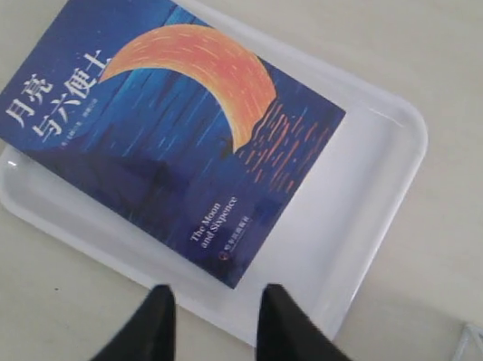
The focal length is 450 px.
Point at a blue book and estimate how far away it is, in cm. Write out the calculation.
Location: (159, 136)
Endpoints: (40, 39), (289, 200)
Span in pixels = √((289 - 40)² + (200 - 39)²) = 297 px
Real span ≈ 20.1 cm
Distance = focal length × real span / span in pixels = 450 × 20.1 / 297 = 30.5 cm
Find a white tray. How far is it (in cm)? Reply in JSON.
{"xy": [367, 182], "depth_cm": 31.3}
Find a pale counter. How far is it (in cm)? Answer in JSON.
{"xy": [14, 344], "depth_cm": 30.5}
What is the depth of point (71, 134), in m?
0.300
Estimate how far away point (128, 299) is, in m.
0.307
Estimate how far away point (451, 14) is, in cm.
32.9
